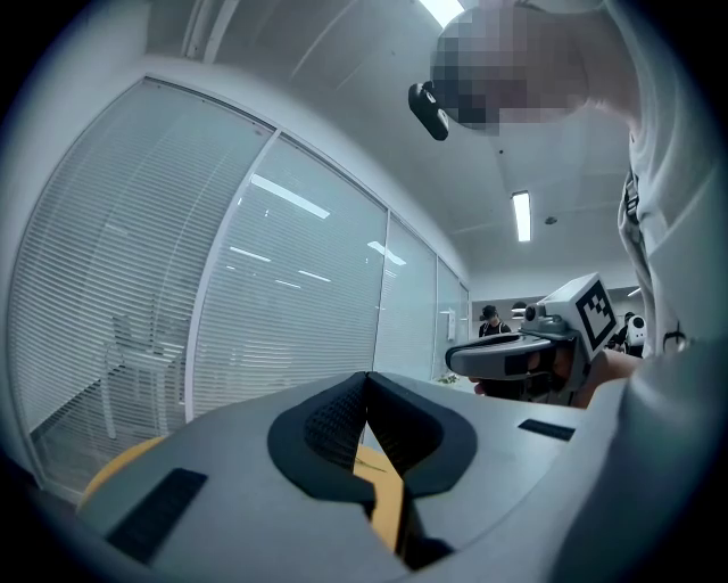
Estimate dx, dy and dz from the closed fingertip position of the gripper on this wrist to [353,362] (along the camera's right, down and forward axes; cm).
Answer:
(-9.5, 48.2, 110.4)

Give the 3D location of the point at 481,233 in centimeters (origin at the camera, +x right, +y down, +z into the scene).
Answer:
(290.0, -141.4, 365.4)

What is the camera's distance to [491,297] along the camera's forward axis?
12.907 ft

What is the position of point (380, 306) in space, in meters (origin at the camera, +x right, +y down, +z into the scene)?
(0.138, 0.142, 1.500)

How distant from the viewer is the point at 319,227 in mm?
1126

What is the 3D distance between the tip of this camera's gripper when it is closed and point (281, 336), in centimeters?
91.6

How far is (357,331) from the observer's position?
128.6 centimetres

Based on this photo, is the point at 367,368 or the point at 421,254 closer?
the point at 367,368

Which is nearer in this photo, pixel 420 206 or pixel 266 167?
pixel 266 167

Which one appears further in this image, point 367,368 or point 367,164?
point 367,164

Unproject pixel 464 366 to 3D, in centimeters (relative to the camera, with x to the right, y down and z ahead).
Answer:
(10.1, 7.7, 15.1)

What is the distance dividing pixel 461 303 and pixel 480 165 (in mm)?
2688

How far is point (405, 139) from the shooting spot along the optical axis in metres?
2.05

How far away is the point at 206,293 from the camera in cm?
62.6

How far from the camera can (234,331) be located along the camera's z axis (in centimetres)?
70.4

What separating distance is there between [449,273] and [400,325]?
74.44 inches

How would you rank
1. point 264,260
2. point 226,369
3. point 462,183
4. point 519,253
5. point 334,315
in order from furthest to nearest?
point 519,253 > point 462,183 > point 334,315 > point 264,260 > point 226,369

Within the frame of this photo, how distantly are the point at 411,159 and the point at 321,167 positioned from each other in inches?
78.49

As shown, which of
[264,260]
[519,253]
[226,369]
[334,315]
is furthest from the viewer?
[519,253]

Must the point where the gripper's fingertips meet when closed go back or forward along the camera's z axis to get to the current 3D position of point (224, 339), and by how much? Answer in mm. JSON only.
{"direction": "forward", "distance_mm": 553}

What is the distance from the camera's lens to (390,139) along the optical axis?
1992 millimetres

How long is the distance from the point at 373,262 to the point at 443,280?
5.578 ft

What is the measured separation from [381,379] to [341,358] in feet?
3.74

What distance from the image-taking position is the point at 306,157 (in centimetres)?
108.3

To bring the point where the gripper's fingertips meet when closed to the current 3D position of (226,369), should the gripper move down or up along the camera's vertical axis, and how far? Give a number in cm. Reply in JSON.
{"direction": "down", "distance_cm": 32.3}

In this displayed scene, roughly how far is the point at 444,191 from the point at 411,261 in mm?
2001

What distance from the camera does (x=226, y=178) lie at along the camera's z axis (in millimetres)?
693
